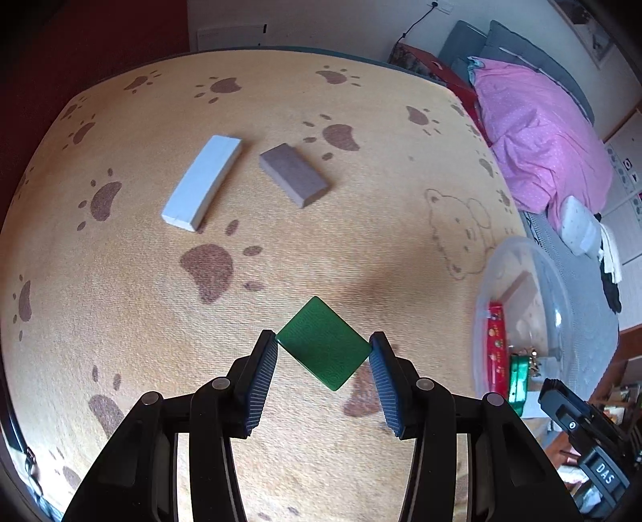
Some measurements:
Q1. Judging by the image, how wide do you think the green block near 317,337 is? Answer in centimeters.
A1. About 3.9cm across.

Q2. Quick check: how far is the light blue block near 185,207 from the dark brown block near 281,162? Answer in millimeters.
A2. Around 85mm.

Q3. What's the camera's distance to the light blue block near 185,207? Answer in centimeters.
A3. The depth is 16.1cm.

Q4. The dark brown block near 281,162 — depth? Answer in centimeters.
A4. It's 18.9cm away.

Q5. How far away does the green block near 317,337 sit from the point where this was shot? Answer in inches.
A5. 4.5in or so.

